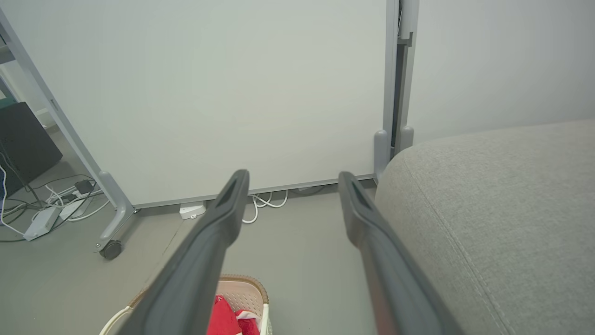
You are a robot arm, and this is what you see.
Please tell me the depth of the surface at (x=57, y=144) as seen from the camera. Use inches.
I'd say 75.0 inches.
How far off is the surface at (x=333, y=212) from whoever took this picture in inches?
The camera is 30.9 inches from the surface at (x=333, y=212).
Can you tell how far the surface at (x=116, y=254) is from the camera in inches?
Somewhere near 30.0 inches.
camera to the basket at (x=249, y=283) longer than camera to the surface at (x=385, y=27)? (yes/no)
no
